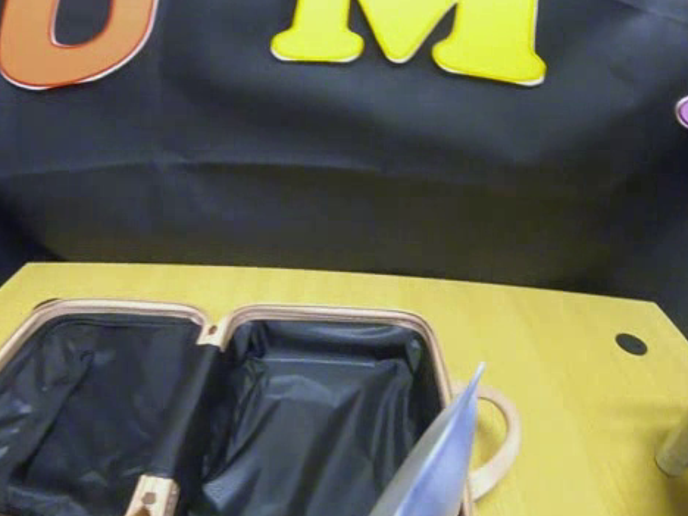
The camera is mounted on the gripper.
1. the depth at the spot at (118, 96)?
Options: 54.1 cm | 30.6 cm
54.1 cm
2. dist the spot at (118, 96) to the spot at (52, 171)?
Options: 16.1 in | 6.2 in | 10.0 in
6.2 in
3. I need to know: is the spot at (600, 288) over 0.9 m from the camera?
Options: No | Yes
No
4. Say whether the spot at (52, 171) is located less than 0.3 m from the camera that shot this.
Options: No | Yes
No
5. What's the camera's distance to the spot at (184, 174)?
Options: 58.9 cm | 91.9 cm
58.9 cm
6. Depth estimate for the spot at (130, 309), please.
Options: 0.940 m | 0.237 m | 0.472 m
0.472 m
